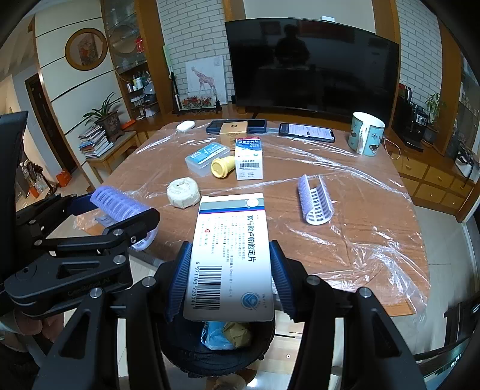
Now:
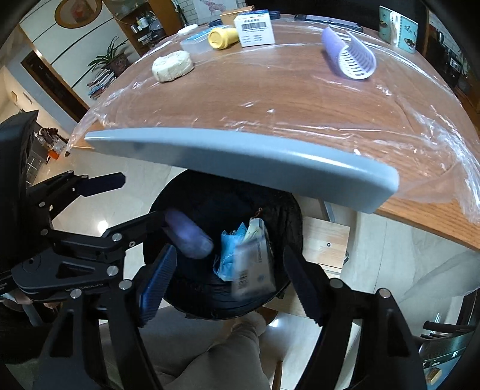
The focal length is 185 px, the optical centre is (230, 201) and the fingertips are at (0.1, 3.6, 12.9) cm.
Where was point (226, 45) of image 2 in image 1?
[225, 175]
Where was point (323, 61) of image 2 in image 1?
[296, 204]
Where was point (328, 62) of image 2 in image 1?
[299, 207]
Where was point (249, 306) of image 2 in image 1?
[232, 369]
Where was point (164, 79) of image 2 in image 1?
[178, 206]
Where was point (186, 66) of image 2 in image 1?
[195, 199]
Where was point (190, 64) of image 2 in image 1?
[199, 196]
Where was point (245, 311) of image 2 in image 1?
[228, 372]
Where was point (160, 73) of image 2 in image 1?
[176, 202]
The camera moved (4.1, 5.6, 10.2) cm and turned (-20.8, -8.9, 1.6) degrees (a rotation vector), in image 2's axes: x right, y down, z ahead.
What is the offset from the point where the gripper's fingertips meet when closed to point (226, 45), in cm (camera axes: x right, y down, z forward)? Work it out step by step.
Same point in image 1: (225, 175)
Lens distortion: too large to triangulate
Estimated depth ≈ 18.7 cm
Right of the camera ≈ -0.7 cm
Down from the camera ≈ -21.5 cm
Offset = (right, down, depth) - fingertips = (-0.7, -21.5, 18.7) - (0.1, 3.6, 12.9) = (-0.8, -25.1, 5.8) cm
Would closing now pinch that exact spot? no
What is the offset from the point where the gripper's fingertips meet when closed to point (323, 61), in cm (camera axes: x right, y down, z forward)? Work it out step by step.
Same point in image 1: (296, 204)
Lens distortion: too large to triangulate
Estimated depth ≈ 13.3 cm
Right of the camera ≈ 9.7 cm
Down from the camera ≈ -14.8 cm
Offset = (right, down, depth) - fingertips = (9.7, -14.8, 13.3) - (0.1, 3.6, 12.9) = (9.6, -18.4, 0.4) cm
Would closing now pinch that exact spot? no
